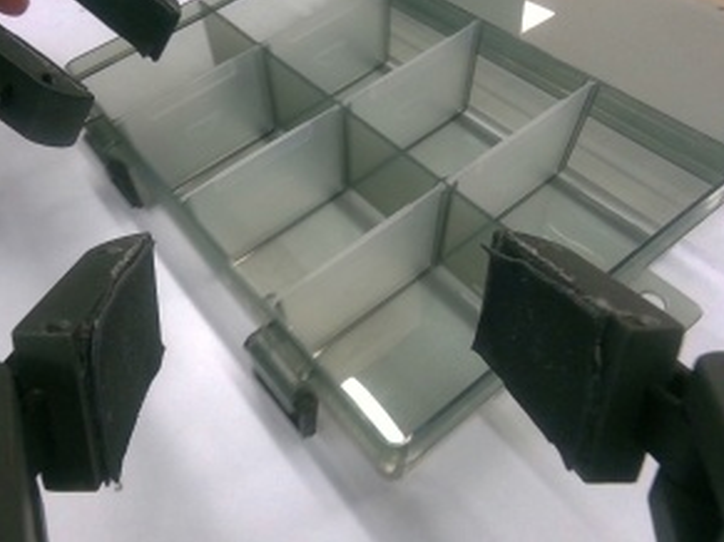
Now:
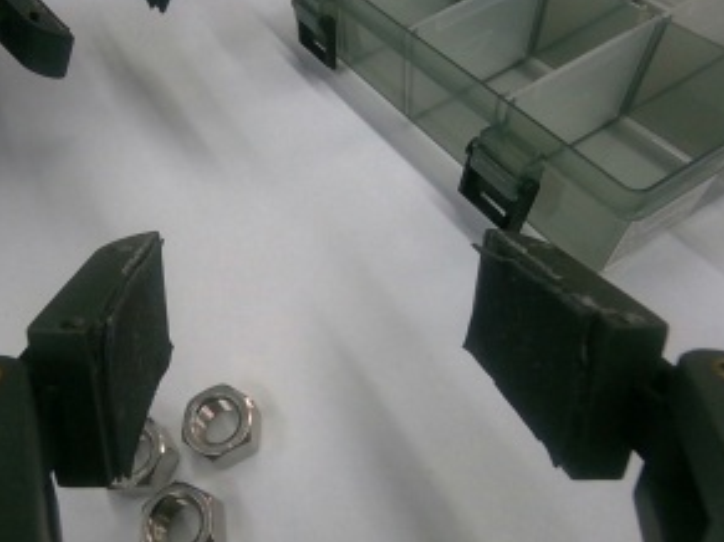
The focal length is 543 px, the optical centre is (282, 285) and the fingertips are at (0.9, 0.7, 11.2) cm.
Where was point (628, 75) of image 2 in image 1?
[430, 235]
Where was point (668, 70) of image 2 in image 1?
[463, 226]
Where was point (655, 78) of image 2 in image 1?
[455, 235]
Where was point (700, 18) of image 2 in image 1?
[489, 178]
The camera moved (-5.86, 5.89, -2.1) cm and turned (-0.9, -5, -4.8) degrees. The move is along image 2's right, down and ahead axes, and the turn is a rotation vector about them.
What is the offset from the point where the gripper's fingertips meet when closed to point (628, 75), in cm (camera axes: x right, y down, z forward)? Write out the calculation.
Same point in image 1: (430, 235)
Lens distortion: small
Corrected for the turn = (430, 235) rotated by (0.9, 5, 4.8) degrees = (487, 240)
Parallax in y = 240 - 75 = 165 px
Pixels from centre = 240 - 285 = -45 px
Depth = (focal length · move down - pixels from centre · move ahead) / parallax = (543 · 5.89 - (-45) · (-2.1)) / 165 = (3198.27 - 94.5) / 165 = 3103.77 / 165 = 18.8 cm
Right of the camera ≈ 12.1 cm
Down from the camera ≈ -7.4 cm
Offset = (right, down, depth) - fingertips = (12.1, -7.4, 18.8) - (0.9, 0.7, 11.2) = (11.2, -8.1, 7.6) cm
If I closed now, would that point be between the fingertips? no
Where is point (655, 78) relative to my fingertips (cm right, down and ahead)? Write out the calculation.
Same point in image 1: (455, 235)
Lens distortion: small
Corrected for the turn = (455, 235) rotated by (0.9, 5, 4.8) degrees = (513, 242)
Parallax in y = 242 - 78 = 164 px
Pixels from centre = 242 - 285 = -43 px
Depth = (focal length · move down - pixels from centre · move ahead) / parallax = (543 · 5.89 - (-43) · (-2.1)) / 164 = (3198.27 - 90.3) / 164 = 3107.97 / 164 = 19.0 cm
Right of the camera ≈ 13.2 cm
Down from the camera ≈ -7.3 cm
Offset = (right, down, depth) - fingertips = (13.2, -7.3, 19.0) - (0.9, 0.7, 11.2) = (12.3, -8.0, 7.8) cm
If I closed now, would that point be between the fingertips? no
